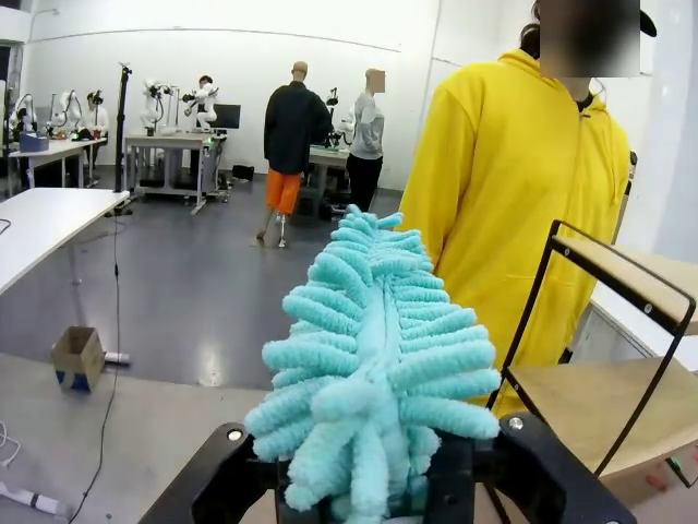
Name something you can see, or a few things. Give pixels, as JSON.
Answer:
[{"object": "fluffy teal duster", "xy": [371, 354]}]

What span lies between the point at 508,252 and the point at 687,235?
6.138 ft

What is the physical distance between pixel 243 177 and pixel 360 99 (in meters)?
3.42

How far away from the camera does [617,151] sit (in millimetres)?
632

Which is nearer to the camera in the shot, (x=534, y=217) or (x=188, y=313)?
(x=534, y=217)

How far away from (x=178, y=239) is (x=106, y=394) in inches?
83.35

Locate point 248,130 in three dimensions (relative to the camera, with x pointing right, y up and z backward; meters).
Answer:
(-1.582, 2.145, -5.790)

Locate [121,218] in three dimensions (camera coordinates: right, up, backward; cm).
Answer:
(-245.4, 52.8, -375.4)

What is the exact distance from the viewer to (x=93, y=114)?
466.7 centimetres

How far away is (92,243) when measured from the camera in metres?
3.05

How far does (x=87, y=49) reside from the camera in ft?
15.85

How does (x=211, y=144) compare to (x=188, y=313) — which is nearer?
(x=188, y=313)

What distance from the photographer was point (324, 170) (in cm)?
470.4

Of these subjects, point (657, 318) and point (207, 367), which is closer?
point (657, 318)

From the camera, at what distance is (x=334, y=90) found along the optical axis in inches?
207.29

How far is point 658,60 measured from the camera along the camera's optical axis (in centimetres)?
139.1

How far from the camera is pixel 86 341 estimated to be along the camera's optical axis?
5.463 ft

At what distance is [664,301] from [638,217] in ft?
6.33
